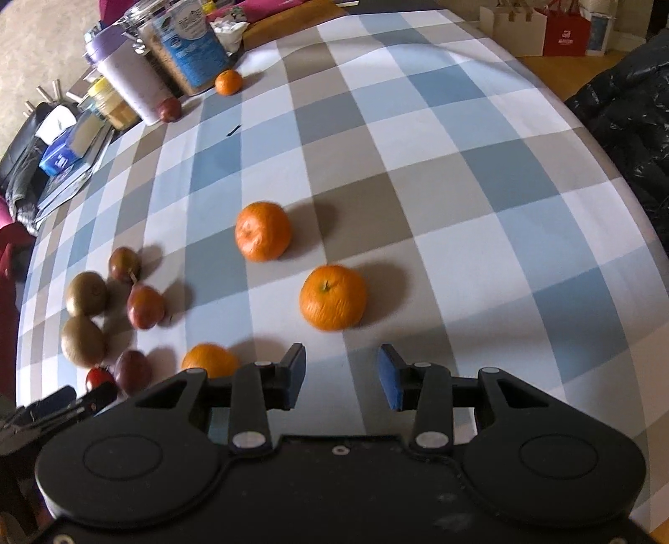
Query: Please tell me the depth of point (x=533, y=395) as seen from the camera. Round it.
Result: 7cm
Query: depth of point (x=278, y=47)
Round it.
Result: 35cm
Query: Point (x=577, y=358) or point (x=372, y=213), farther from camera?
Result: Point (x=372, y=213)
